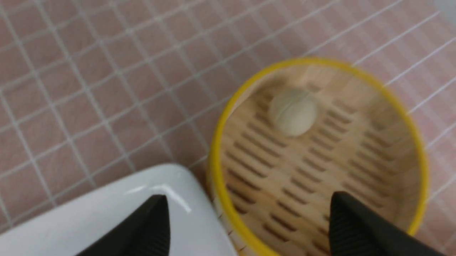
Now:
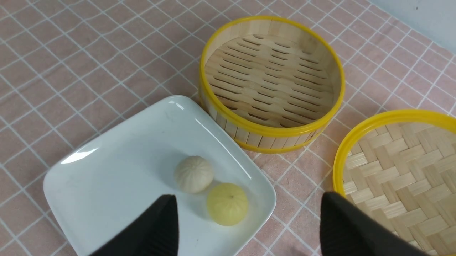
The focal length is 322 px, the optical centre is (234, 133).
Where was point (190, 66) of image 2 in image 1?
[206, 111]
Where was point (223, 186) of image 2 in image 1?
out of view
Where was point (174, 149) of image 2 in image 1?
hidden
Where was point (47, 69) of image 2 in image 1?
[11, 82]
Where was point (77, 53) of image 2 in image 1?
[60, 64]
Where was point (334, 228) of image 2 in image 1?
on the gripper
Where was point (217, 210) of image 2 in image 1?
out of view
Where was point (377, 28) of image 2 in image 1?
out of view
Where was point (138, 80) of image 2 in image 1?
[130, 120]
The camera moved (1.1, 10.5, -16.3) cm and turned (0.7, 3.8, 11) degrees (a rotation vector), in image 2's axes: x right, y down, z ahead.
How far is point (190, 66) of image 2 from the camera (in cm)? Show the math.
Match in image 1: (206, 111)
Lens distortion: small
Corrected for the turn = (206, 111) rotated by (-0.7, -3.8, -11) degrees = (181, 123)
Shift in y = 123 - 66 = 57 px
Pixels from centre = 123 - 133 = -10 px
Depth = (focal length * move down - pixels from centre * move ahead) / shift = (322 * 10.5 - (-10) * (-16.3)) / 57 = (3381 - 163) / 57 = 3218 / 57 = 56.5 cm
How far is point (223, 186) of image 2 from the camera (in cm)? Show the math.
Match in image 1: out of view, so can't triangulate
Depth by eye ≈ 42.5 cm
